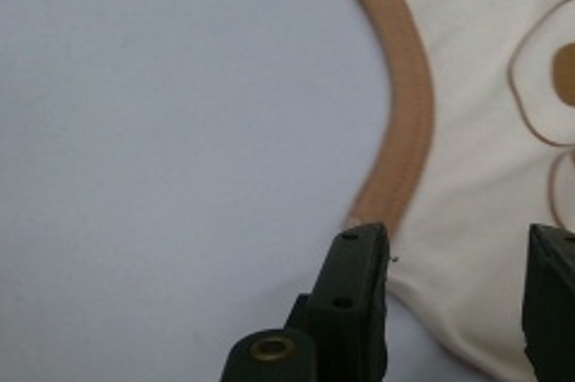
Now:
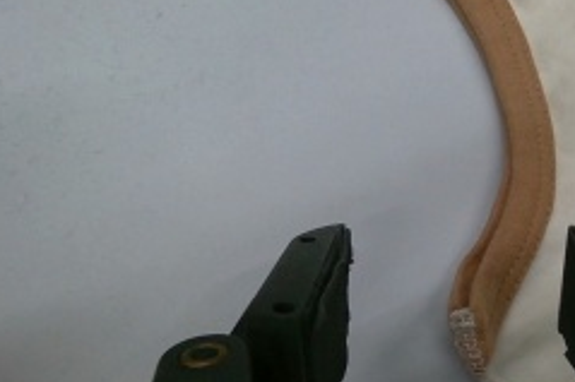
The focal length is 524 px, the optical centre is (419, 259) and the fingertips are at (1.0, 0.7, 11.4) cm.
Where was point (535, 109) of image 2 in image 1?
[416, 63]
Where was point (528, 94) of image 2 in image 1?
[410, 51]
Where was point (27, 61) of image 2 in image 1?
out of view
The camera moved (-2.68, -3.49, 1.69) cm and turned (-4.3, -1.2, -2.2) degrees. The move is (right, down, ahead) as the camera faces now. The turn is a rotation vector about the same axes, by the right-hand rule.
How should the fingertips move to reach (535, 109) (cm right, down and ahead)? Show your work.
Match in image 1: (416, 63)
Lens distortion: small
With the camera's turn undone = (416, 63) rotated by (4.3, 1.2, 2.2) degrees = (436, 17)
Shift in x = 436 - 535 = -99 px
Pixels from centre = 436 - 419 = 17 px
Depth = (focal length * move right - pixels from centre * move ahead) / shift = (524 * (-2.68) - 17 * 1.69) / (-99) = (-1404.32 - 28.73) / (-99) = -1433.05 / (-99) = 14.5 cm
Right of the camera = (x - centre x) * depth / focal length = (535 - 419) * 14.5 / 524 = 3.2 cm
Down from the camera = (y - centre y) * depth / focal length = (109 - 259) * 14.5 / 524 = -4.2 cm
From the fingertips = (right, down, depth) - fingertips = (3.2, -4.2, 14.5) - (1.0, 0.7, 11.4) = (2.2, -4.9, 3.1) cm
Between the fingers? no
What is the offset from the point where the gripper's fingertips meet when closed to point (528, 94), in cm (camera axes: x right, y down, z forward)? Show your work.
Match in image 1: (410, 51)
Lens distortion: small
With the camera's turn undone = (410, 51) rotated by (4.3, 1.2, 2.2) degrees = (430, 4)
Shift in x = 430 - 528 = -98 px
Pixels from centre = 430 - 419 = 11 px
Depth = (focal length * move right - pixels from centre * move ahead) / shift = (524 * (-2.68) - 11 * 1.69) / (-98) = (-1404.32 - 18.59) / (-98) = -1422.91 / (-98) = 14.5 cm
Right of the camera = (x - centre x) * depth / focal length = (528 - 419) * 14.5 / 524 = 3.0 cm
Down from the camera = (y - centre y) * depth / focal length = (94 - 259) * 14.5 / 524 = -4.6 cm
From the fingertips = (right, down, depth) - fingertips = (3.0, -4.6, 14.5) - (1.0, 0.7, 11.4) = (2.0, -5.3, 3.1) cm
Between the fingers? no
